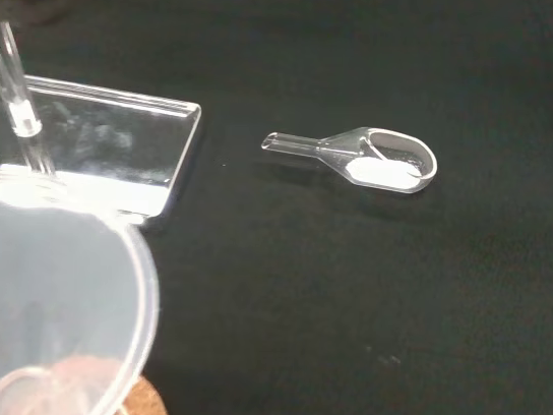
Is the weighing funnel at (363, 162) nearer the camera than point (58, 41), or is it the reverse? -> weighing funnel at (363, 162)
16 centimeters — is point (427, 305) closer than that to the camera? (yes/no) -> no
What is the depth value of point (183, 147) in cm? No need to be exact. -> 40
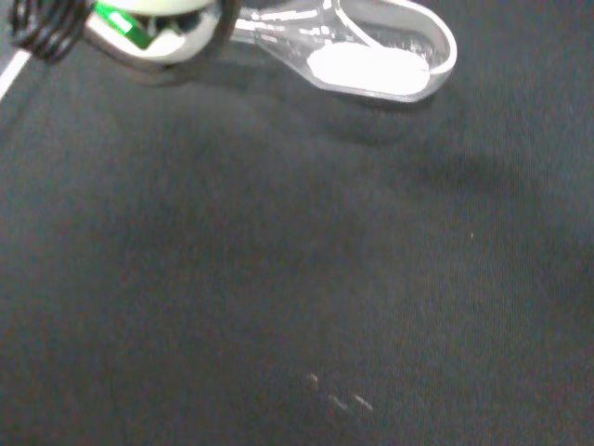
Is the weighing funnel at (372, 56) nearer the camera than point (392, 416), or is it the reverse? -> point (392, 416)
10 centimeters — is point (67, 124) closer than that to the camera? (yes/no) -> no
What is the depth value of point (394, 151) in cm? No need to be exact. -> 20
